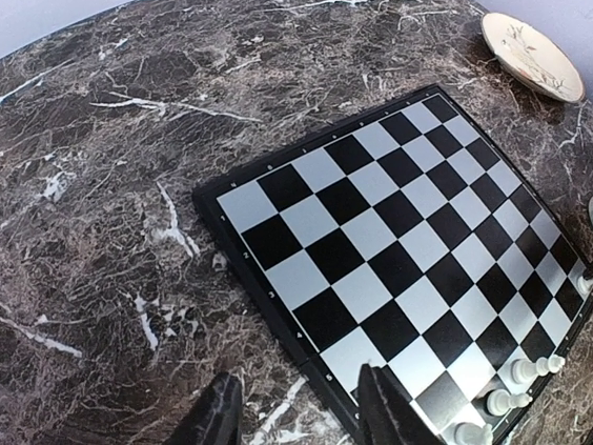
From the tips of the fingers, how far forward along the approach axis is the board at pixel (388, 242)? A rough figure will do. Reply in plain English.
Close to 6 in.
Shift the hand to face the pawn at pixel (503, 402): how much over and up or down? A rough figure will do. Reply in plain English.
Just 6 in right and 5 in down.
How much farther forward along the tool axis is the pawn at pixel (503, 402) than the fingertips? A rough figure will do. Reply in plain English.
2 in forward.
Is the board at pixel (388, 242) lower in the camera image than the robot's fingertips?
No.
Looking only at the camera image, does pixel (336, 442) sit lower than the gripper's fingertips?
Yes.
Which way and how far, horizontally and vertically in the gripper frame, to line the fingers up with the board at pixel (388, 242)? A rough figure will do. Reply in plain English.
It's 3 in right and 2 in down in the gripper's frame.
